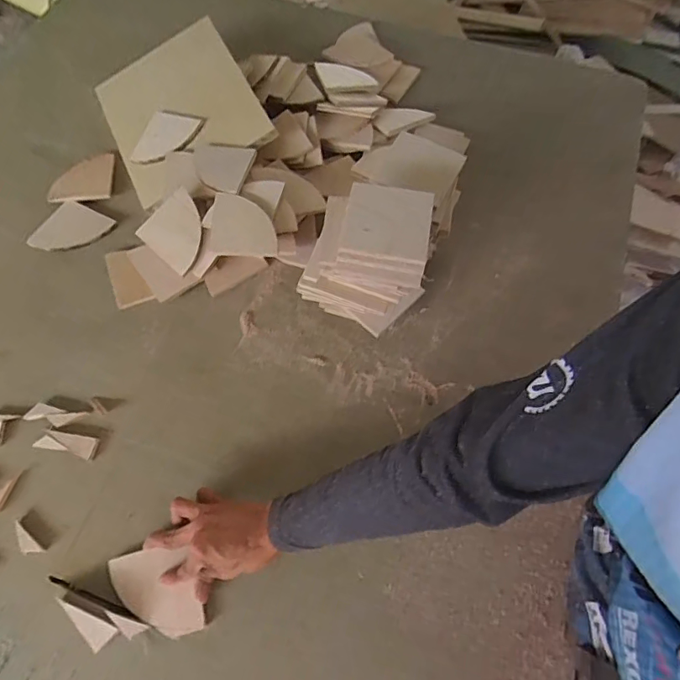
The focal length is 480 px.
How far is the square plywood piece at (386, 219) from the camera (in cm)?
57.0
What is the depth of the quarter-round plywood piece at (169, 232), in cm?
72.4
